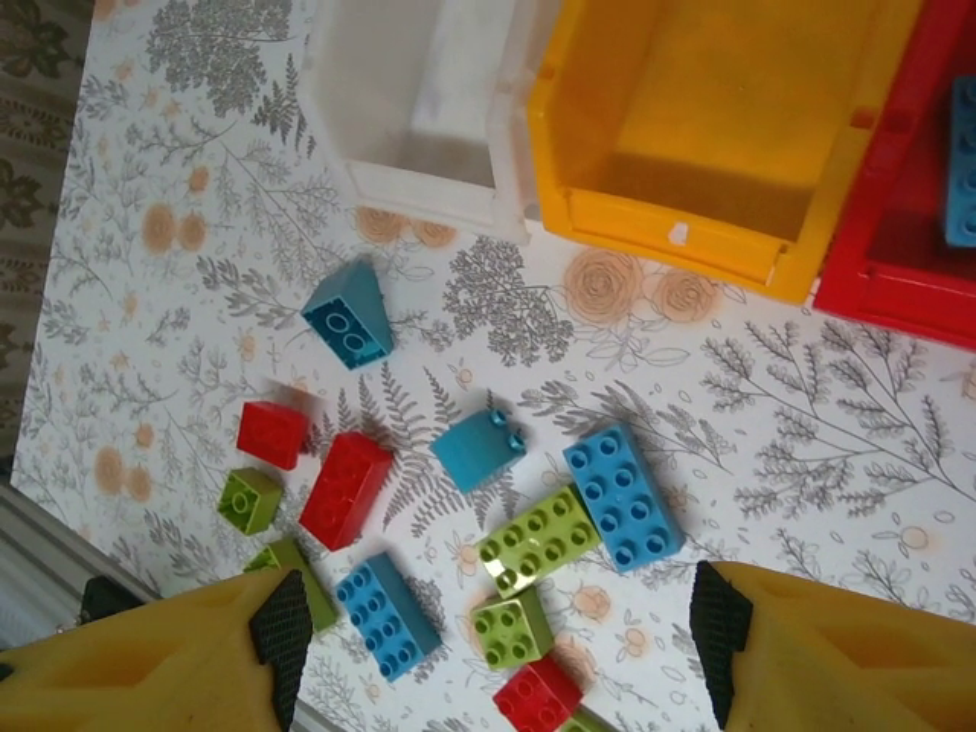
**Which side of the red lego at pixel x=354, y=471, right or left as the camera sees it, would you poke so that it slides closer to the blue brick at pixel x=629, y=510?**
left

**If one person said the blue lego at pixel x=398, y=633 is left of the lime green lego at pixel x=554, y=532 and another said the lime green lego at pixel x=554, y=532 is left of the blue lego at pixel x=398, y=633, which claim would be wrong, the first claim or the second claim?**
the second claim

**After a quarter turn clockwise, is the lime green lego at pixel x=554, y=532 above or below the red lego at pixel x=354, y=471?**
below

